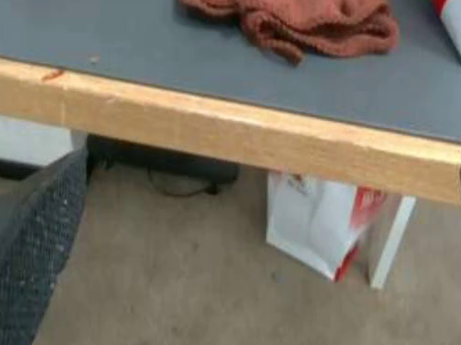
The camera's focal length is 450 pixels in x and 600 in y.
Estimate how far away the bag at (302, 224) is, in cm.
108.7
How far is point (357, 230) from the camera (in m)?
1.080
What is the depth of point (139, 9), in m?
0.291
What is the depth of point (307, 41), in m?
0.272
